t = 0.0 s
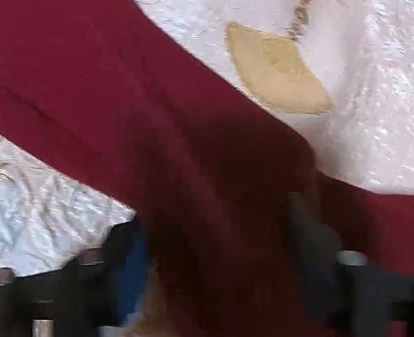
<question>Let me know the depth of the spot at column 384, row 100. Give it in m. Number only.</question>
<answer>0.196</answer>
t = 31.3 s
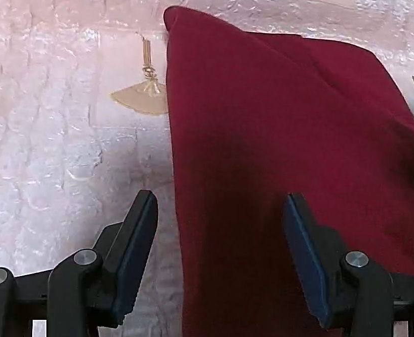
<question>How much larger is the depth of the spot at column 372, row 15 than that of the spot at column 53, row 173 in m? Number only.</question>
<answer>0.122</answer>
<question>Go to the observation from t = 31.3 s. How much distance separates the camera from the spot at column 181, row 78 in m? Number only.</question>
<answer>0.189</answer>
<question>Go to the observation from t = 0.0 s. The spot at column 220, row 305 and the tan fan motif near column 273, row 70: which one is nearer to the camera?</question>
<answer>spot at column 220, row 305</answer>
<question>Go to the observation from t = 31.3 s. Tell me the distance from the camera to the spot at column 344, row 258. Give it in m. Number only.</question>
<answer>0.078</answer>
